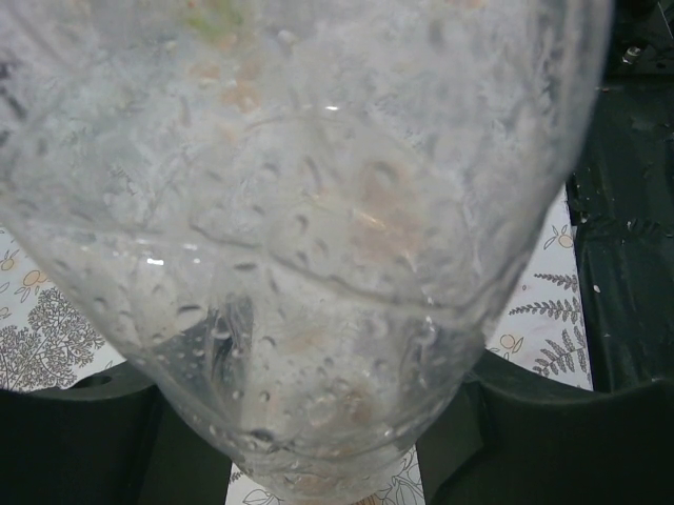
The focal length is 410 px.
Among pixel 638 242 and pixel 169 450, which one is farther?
pixel 638 242

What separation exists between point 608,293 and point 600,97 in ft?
0.522

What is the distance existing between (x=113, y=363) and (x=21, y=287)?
0.091 m

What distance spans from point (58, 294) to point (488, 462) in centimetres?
26.5

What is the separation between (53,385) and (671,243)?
35.1cm

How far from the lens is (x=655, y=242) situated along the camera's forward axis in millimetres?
231

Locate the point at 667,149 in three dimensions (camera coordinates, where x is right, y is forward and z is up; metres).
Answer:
(0.217, 0.262, 0.068)

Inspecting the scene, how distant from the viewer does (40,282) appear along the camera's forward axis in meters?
0.257

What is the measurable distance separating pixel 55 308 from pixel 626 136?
381mm

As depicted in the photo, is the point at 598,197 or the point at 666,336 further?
the point at 598,197

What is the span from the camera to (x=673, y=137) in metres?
0.265

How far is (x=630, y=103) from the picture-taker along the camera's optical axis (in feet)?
0.941

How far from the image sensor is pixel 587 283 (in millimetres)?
224

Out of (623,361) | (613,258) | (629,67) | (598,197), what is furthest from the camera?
(629,67)

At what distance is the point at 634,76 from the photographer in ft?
0.975

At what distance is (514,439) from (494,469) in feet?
0.037

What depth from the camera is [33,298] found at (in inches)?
9.90

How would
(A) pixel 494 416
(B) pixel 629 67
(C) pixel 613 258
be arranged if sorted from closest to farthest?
(A) pixel 494 416
(C) pixel 613 258
(B) pixel 629 67

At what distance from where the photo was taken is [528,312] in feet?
0.705

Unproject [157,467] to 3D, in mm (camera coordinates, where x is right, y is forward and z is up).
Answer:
(-31, 75, -39)

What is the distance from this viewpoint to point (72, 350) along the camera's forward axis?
0.231m

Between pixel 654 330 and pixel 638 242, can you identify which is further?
pixel 638 242

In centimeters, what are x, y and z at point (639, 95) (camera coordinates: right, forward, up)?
(22.0, 28.9, 11.4)
